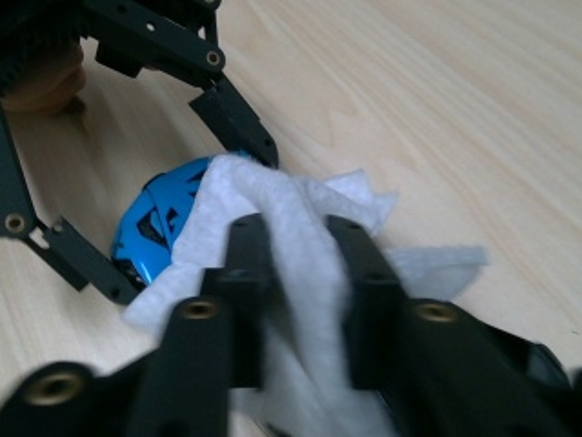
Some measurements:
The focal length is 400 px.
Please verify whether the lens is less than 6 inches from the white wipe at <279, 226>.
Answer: yep
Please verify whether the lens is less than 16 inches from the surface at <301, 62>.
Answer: yep
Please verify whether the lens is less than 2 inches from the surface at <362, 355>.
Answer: nope
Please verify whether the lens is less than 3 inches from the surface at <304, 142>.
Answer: nope
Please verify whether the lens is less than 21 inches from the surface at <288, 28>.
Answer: yep
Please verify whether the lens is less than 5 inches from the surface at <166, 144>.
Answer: nope
